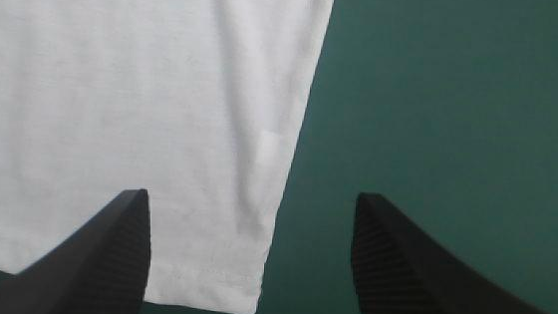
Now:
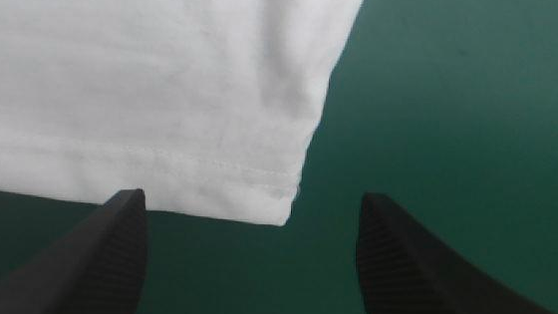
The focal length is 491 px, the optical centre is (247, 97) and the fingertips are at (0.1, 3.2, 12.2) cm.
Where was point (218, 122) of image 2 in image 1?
[211, 244]
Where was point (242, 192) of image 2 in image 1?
[226, 291]
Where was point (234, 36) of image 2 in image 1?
[220, 191]
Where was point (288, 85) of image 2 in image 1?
[251, 219]
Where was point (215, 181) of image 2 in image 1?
[209, 283]
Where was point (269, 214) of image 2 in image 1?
[243, 307]
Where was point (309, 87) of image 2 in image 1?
[263, 220]
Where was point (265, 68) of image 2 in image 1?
[238, 210]
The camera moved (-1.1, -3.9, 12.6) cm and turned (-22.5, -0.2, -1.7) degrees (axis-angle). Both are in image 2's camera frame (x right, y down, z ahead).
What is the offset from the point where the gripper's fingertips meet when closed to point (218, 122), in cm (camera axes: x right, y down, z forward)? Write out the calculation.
Match in image 1: (211, 244)
Lens distortion: small
With the camera's turn undone = (211, 244) rotated by (22.5, 0.2, 1.7) degrees = (213, 46)
Parallax in y = 46 − 122 = -76 px
Pixels from centre = 46 − 97 = -51 px
Depth = (focal length × move down − pixels from centre × move ahead) / parallax = (491 × (-3.9) − (-51) × 12.6) / (-76) = (-1914.9 − (-642.6)) / (-76) = -1272.3 / (-76) = 16.7 cm
Right of the camera = (x − centre x) × depth / focal length = (218 − 247) × 16.7 / 491 = -1.0 cm
Down from the camera = (y − centre y) × depth / focal length = (122 − 97) × 16.7 / 491 = 0.9 cm
From the fingertips = (right, down, depth) − fingertips = (-1.0, 0.9, 16.7) − (0.1, 3.2, 12.2) = (-1.1, -2.3, 4.5) cm
Between the fingers? no
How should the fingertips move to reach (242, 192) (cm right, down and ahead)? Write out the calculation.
Match in image 1: (226, 291)
Lens distortion: small
With the camera's turn undone = (226, 291) rotated by (22.5, 0.2, 1.7) degrees = (227, 88)
Parallax in y = 88 − 192 = -104 px
Pixels from centre = 88 − 97 = -9 px
Depth = (focal length × move down − pixels from centre × move ahead) / parallax = (491 × (-3.9) − (-9) × 12.6) / (-104) = (-1914.9 − (-113.4)) / (-104) = -1801.5 / (-104) = 17.3 cm
Right of the camera = (x − centre x) × depth / focal length = (242 − 247) × 17.3 / 491 = -0.2 cm
Down from the camera = (y − centre y) × depth / focal length = (192 − 97) × 17.3 / 491 = 3.3 cm
From the fingertips = (right, down, depth) − fingertips = (-0.2, 3.3, 17.3) − (0.1, 3.2, 12.2) = (-0.3, 0.1, 5.1) cm
Between the fingers? no
